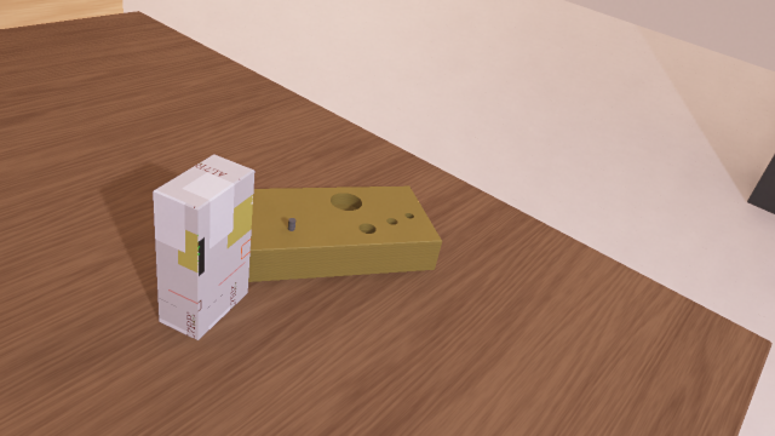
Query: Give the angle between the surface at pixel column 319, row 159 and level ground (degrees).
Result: 0
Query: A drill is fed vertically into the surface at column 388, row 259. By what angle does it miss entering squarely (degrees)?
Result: 90
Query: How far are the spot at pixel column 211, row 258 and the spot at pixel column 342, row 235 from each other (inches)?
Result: 4.0
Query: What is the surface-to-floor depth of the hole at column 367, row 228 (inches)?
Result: 0.2
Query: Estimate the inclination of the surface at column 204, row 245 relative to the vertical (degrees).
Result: 0
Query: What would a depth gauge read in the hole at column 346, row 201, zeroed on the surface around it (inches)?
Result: 0.4
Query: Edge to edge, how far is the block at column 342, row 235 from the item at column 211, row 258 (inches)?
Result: 0.3
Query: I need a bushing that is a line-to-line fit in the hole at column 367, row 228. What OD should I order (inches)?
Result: 0.5
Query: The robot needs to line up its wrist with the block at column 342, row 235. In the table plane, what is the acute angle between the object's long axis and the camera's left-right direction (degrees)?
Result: 17
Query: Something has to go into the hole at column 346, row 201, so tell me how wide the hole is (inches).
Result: 0.9
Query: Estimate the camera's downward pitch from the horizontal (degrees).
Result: 34
